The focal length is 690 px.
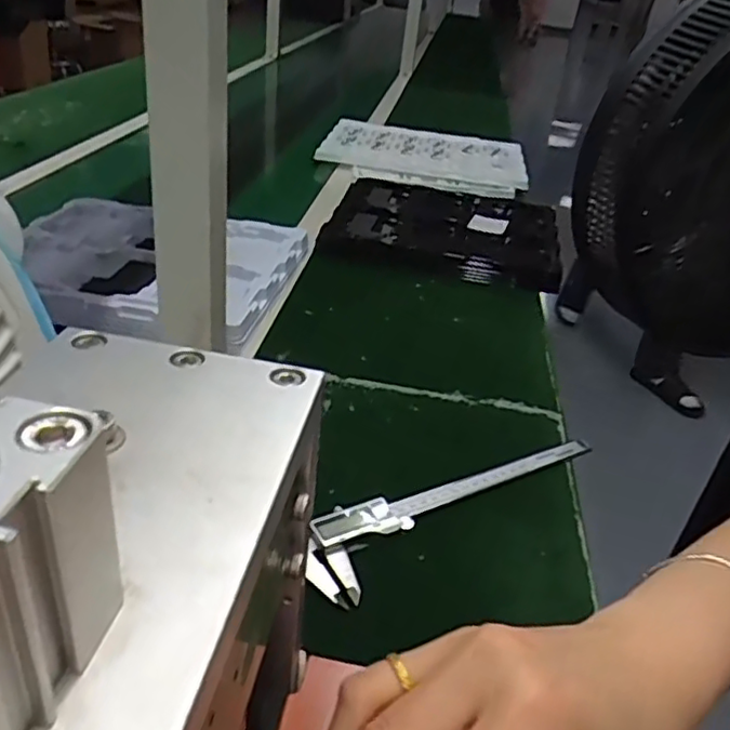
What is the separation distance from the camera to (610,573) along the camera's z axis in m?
2.260

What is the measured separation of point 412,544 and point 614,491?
1.973 metres

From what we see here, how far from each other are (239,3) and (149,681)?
278.4cm

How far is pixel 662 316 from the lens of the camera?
24.37 inches

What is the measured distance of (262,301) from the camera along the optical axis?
2.327 ft

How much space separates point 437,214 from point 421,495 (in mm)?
595

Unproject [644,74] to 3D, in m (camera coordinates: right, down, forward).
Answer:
(0.219, -0.229, 0.544)

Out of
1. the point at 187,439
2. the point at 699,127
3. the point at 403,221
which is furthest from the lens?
the point at 403,221

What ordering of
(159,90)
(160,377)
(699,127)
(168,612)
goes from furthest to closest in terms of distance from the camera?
(699,127)
(159,90)
(160,377)
(168,612)

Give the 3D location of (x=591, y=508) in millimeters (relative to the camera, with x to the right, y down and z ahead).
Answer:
(755, 480, 2298)

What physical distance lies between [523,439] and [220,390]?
464mm

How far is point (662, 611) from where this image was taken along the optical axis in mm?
266

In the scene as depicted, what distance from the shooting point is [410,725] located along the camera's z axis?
200 millimetres

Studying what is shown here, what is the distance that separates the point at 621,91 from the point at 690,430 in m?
1.713

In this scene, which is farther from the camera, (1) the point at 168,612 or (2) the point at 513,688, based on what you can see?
(2) the point at 513,688

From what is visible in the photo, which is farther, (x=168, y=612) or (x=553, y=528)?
(x=553, y=528)

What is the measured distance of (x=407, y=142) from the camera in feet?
4.488

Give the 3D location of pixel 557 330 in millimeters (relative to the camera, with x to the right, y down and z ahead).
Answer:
(659, -119, 2360)

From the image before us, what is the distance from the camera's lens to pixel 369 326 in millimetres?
762

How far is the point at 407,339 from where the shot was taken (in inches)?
29.57

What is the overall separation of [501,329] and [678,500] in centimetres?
165.7

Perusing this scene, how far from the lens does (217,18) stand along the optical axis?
1.410ft

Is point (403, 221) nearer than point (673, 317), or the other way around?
point (673, 317)
